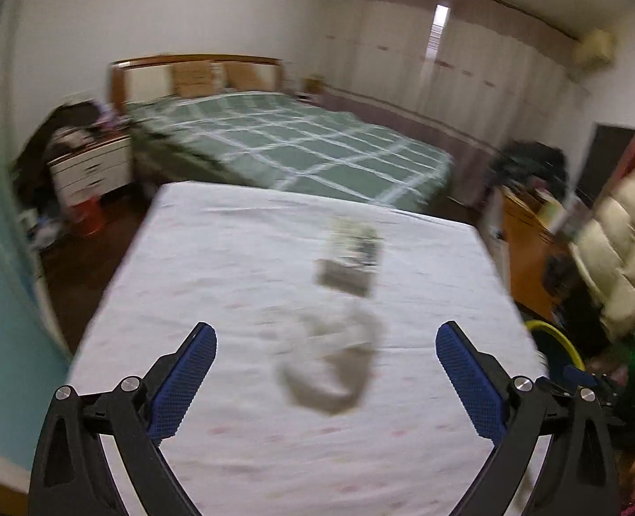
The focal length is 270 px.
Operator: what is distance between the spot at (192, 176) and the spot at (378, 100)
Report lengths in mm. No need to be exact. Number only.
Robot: 2488
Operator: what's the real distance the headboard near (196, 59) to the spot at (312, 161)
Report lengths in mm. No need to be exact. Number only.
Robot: 1726
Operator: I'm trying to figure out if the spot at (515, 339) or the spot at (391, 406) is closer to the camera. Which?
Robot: spot at (391, 406)
